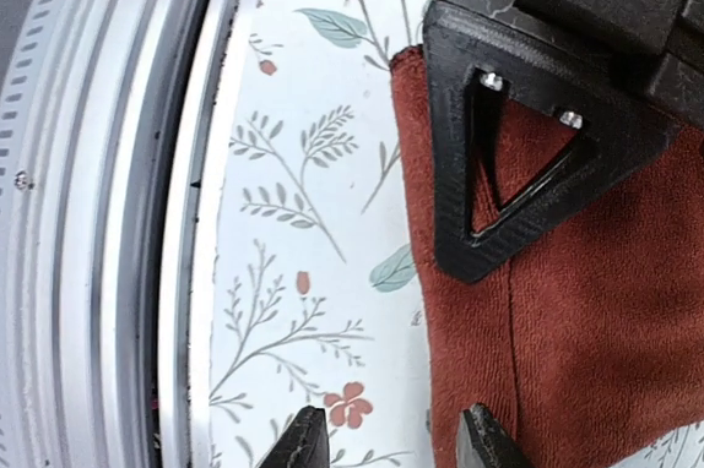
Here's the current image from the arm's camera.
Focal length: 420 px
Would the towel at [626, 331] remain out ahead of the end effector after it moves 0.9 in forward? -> Yes.
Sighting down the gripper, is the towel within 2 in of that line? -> No.
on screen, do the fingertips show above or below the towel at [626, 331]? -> Below.
